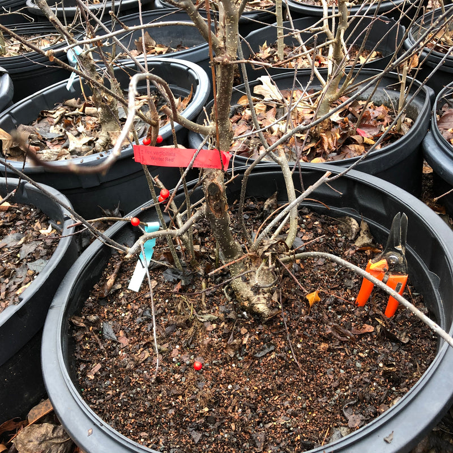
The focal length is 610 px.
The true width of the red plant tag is 1 inch.
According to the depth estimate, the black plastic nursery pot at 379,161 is 49 inches from the camera.
